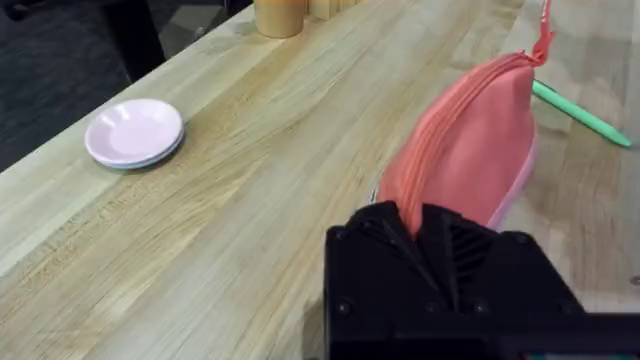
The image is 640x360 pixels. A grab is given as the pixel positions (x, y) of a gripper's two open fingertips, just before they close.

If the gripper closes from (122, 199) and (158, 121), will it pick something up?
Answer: No

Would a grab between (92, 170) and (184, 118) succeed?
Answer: Yes

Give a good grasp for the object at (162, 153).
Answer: [[87, 161], [189, 123]]

